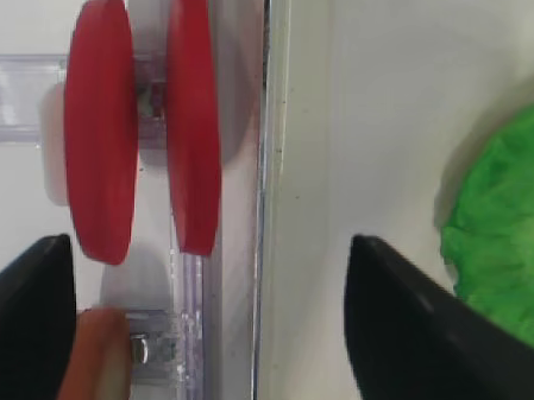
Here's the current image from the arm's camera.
| distance from fingertips to the tomato slices at <100, 144> | 4.3 cm. |
